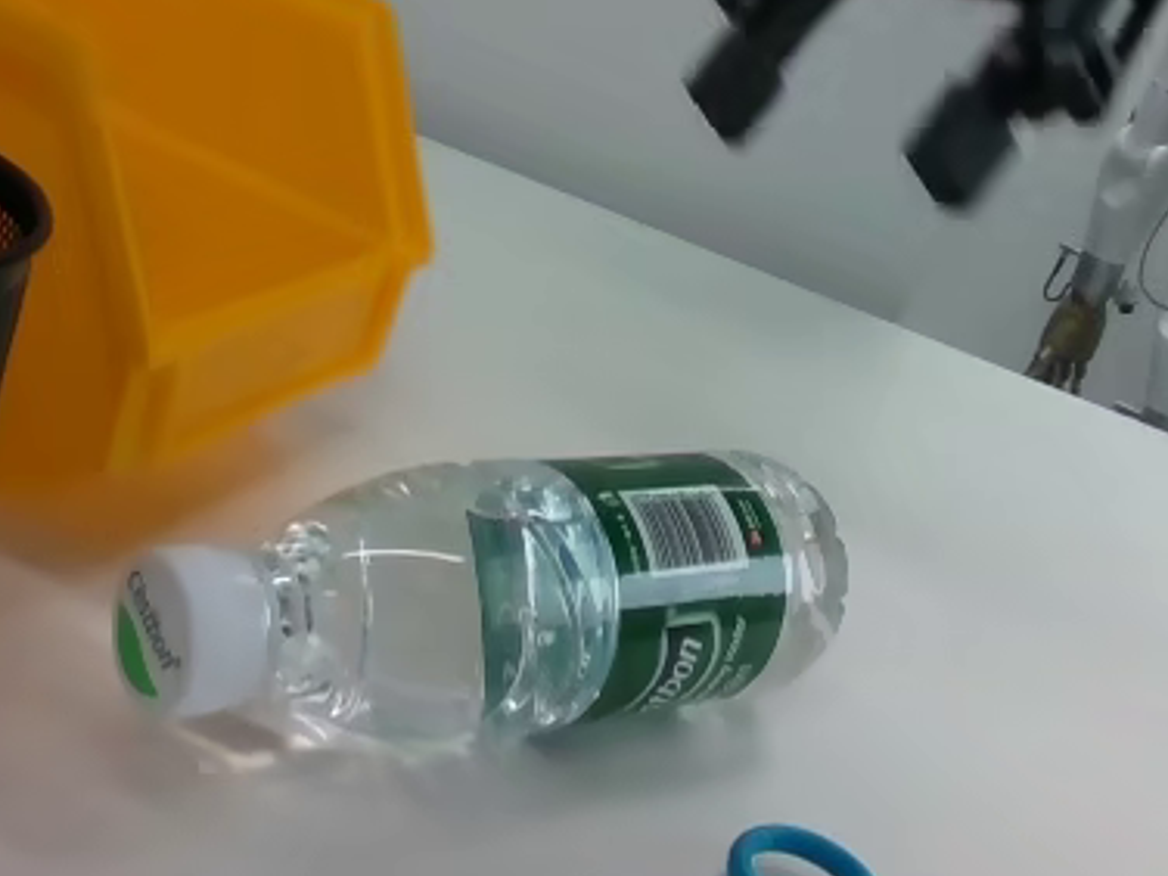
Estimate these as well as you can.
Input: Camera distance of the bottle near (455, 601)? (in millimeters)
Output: 383
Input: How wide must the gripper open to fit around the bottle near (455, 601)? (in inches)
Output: 2.2
